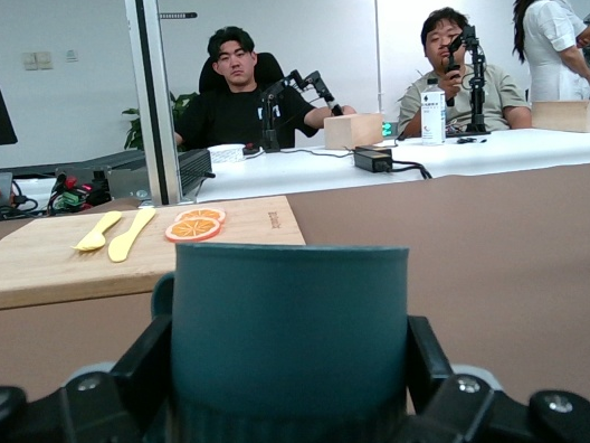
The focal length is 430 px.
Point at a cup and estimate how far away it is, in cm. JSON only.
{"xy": [288, 335], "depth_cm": 10.4}
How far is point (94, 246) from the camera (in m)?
0.414
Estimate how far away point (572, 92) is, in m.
2.011
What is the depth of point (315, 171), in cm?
93.0
